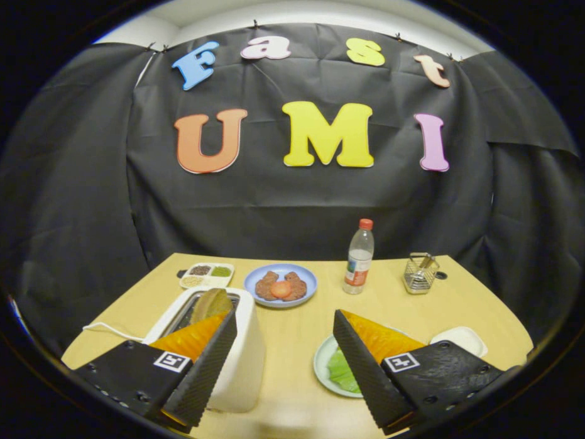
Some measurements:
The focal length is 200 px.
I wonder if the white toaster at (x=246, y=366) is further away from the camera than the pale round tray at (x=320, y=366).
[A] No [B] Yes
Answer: [A] No
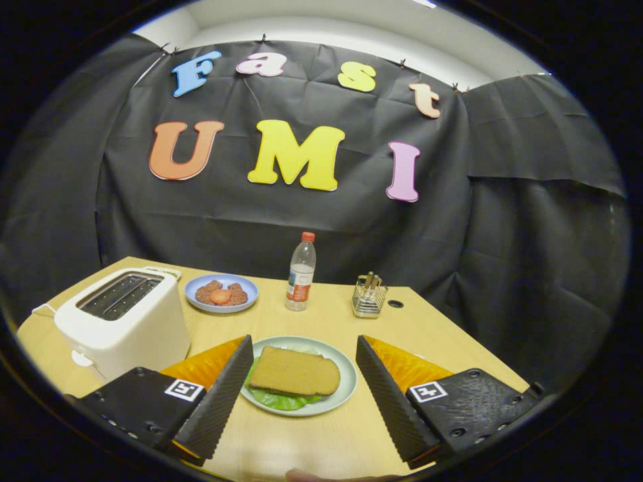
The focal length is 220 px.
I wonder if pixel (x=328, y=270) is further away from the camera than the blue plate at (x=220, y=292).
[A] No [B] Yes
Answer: [B] Yes
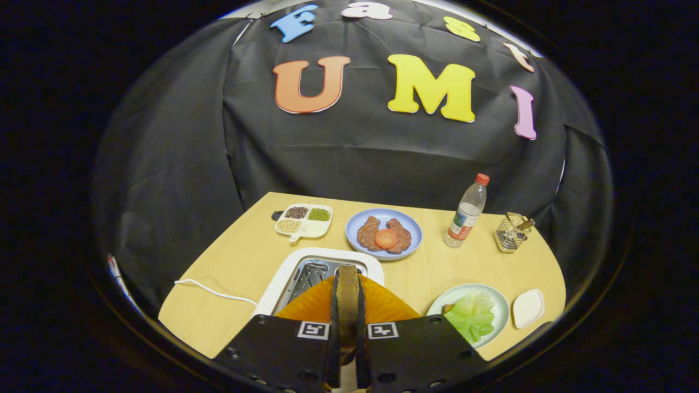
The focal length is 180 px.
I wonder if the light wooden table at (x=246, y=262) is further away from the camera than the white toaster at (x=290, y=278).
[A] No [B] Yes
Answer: [B] Yes
